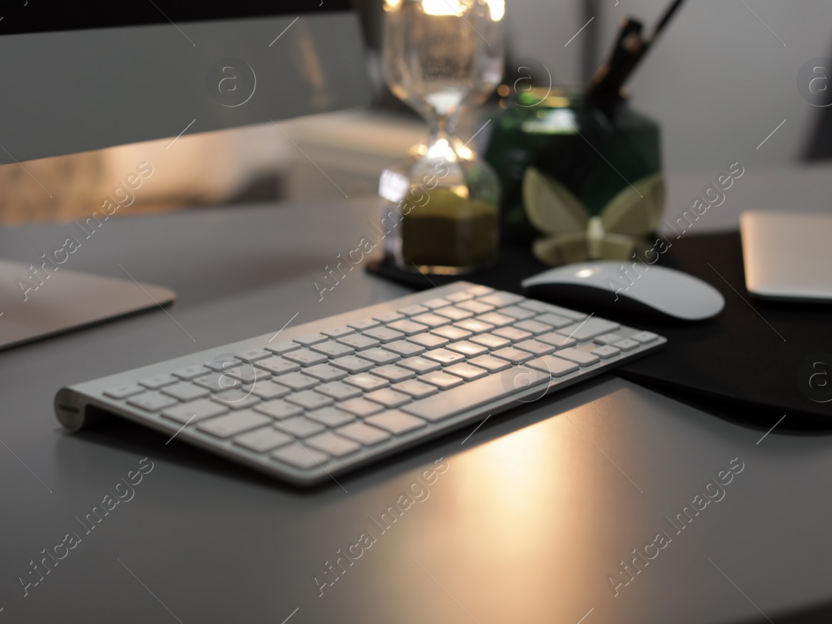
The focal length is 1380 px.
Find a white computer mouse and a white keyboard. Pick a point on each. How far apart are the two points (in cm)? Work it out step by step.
White computer mouse: pixel (626, 289), depth ≈ 73.8 cm
White keyboard: pixel (362, 377), depth ≈ 63.0 cm
Gap in the image plane ≈ 14.4 cm
Depth gap = 73.8 - 63.0 = 10.8 cm
Total distance = sqrt(gap in the image plane^2 + depth gap^2) = sqrt(14.4^2 + 10.8^2) = 18.0 cm
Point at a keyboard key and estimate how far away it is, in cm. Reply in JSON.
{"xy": [473, 393], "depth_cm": 62.2}
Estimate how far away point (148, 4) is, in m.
0.792
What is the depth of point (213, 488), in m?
0.564
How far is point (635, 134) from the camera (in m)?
0.923
